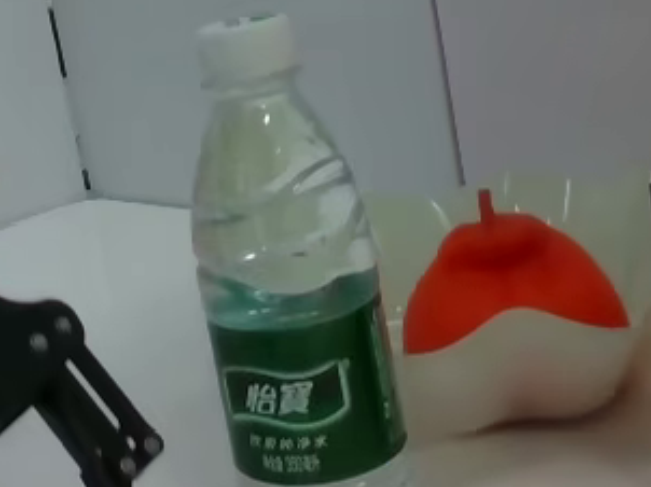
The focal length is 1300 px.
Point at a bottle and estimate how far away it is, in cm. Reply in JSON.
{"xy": [283, 233], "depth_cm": 41.3}
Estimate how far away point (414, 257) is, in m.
0.634
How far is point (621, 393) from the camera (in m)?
0.509
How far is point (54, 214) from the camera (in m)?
1.023
